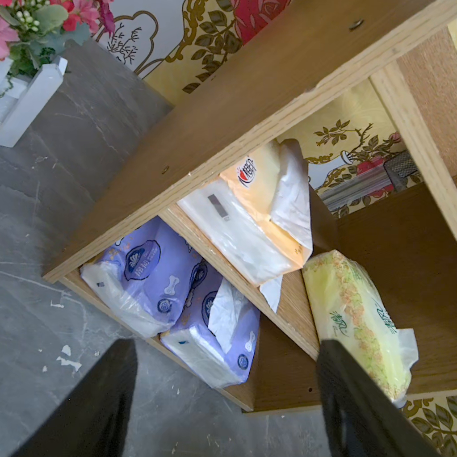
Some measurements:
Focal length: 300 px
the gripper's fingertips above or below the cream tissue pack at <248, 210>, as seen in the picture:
Below
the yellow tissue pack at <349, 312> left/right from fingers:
Right by 11.7 cm
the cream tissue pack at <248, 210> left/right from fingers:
Right by 1.8 cm
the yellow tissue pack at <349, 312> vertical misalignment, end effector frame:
Down by 13.3 cm
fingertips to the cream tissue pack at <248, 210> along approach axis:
11.5 cm
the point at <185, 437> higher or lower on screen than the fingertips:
Lower
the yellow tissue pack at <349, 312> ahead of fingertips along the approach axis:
13.5 cm
